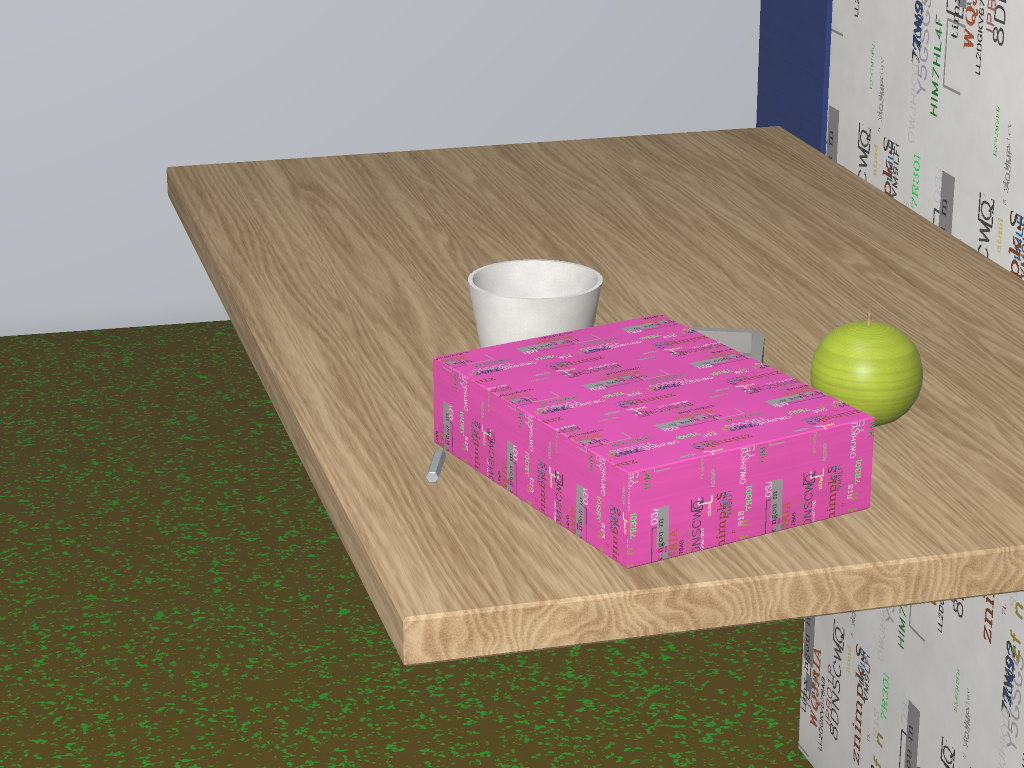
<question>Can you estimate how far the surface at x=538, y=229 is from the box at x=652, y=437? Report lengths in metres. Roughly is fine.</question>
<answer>About 0.6 m apart.</answer>
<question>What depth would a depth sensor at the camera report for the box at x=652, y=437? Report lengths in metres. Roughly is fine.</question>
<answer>The box at x=652, y=437 sits about 1.4 m away.</answer>
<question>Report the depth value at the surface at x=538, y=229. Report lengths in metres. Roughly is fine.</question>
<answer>I'd estimate 2.0 m.</answer>
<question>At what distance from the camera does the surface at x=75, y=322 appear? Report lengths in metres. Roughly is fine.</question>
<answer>The camera is 4.0 m from the surface at x=75, y=322.</answer>
